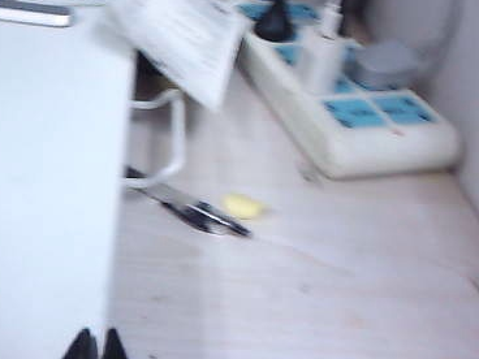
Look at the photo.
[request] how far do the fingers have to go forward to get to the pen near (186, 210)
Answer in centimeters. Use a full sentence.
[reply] Measured along the approach axis, the fingertips are short of the pen near (186, 210) by 21.3 cm.
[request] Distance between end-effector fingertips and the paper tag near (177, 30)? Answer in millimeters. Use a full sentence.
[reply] The gap from the gripper tips to the paper tag near (177, 30) is around 357 mm.
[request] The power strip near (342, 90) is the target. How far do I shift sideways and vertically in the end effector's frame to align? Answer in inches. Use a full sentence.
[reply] Move the gripper 5.5 in to the right and 5.3 in down.
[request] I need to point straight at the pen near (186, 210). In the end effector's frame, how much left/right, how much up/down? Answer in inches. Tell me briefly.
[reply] It's 0.9 in to the right and 6.3 in down.
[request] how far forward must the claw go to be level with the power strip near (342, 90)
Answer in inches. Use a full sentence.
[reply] The fingertips would draw even with the power strip near (342, 90) after a forward move of 12.5 in.
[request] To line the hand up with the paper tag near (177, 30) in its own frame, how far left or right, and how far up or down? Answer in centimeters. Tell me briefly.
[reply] Move 1.9 cm to the right and 9.8 cm down.
